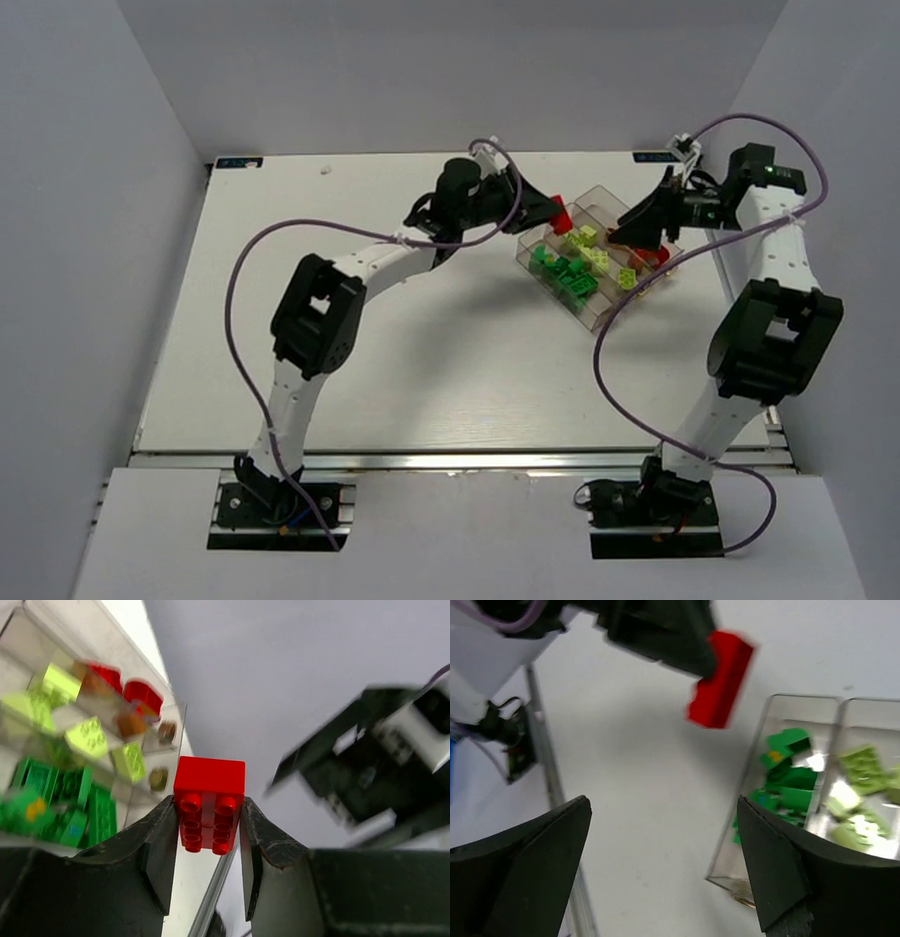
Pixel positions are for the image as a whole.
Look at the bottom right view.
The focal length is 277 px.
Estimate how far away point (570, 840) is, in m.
0.121
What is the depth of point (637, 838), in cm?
43.0
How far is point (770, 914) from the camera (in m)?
0.100
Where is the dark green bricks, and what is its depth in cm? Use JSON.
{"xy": [788, 776], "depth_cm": 32.1}
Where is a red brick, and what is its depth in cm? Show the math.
Location: (721, 679)
Endpoints: (706, 727), (735, 634)
Size in pixels = sqrt((735 - 706)**2 + (727 - 634)**2) = 97 px
Real size ~ 6.2 cm
Depth = focal length * real size / size in pixels = 277 * 6.2 / 97 = 17.7 cm
